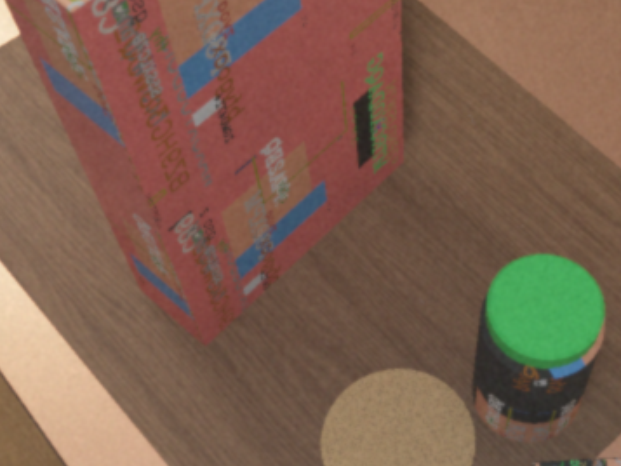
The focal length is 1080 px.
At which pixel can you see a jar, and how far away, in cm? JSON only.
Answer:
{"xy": [536, 346], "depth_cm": 54.0}

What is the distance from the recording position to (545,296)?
55.3cm

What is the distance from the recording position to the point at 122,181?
0.554 metres

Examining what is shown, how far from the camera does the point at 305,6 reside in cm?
54.3

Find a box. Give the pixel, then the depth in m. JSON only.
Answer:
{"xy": [221, 32], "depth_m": 0.505}

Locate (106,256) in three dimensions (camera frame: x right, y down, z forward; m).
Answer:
(-0.132, 0.015, 0.732)

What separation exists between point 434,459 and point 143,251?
207mm

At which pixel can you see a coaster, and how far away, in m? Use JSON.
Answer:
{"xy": [397, 444], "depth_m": 0.645}

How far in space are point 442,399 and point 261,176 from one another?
176mm

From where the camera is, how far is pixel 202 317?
26.18 inches

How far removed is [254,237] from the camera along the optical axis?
0.653 meters

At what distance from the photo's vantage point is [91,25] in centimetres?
44.0

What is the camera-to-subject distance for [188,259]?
2.003 ft

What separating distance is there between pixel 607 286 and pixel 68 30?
395 mm

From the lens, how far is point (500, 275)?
1.843 feet

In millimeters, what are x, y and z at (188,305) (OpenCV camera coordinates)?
(-70, 42, 643)
